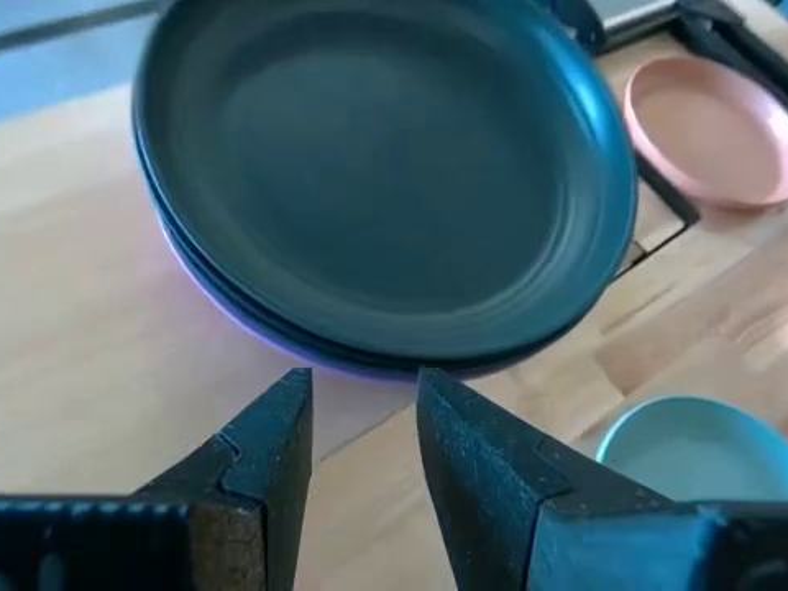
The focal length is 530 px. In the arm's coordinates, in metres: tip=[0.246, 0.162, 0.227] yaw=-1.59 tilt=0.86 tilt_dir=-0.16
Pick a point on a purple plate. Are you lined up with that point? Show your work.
Purple plate: pixel (225, 309)
Spot straight below the gripper: (312, 477)
Error right in the picture ≈ -0.034 m
Error up in the picture ≈ 0.047 m
Picture right, in the arm's axes = (cos(yaw), sin(yaw)) = (cos(-1.59), sin(-1.59)) = (-0.019, -1.000)
Picture up, in the arm's axes = (-sin(yaw), cos(yaw)) = (1.000, -0.019)
Move = error right × picture right + error up × picture up = -0.034 × (-0.019, -1.000) + 0.047 × (1.000, -0.019) = (0.048, 0.033) m
New position = tip + move = (0.246, 0.162) + (0.048, 0.033) = (0.294, 0.195) m
Distance to move = √(0.048² + 0.033²) = 0.058 m
Lined up (within 0.02 m)? 0.058 ≥ 0.02, so no
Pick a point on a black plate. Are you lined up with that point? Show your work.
Black plate: pixel (370, 164)
Spot straight below the gripper: (312, 477)
Error right in the picture ≈ 0.017 m
Error up in the picture ≈ 0.114 m
Picture right, in the arm's axes = (cos(yaw), sin(yaw)) = (cos(-1.59), sin(-1.59)) = (-0.019, -1.000)
Picture up, in the arm's axes = (-sin(yaw), cos(yaw)) = (1.000, -0.019)
Move = error right × picture right + error up × picture up = 0.017 × (-0.019, -1.000) + 0.114 × (1.000, -0.019) = (0.114, -0.019) m
New position = tip + move = (0.246, 0.162) + (0.114, -0.019) = (0.360, 0.143) m
Distance to move = √(0.114² + (-0.019)²) = 0.116 m
Lined up (within 0.02 m)? 0.116 ≥ 0.02, so no
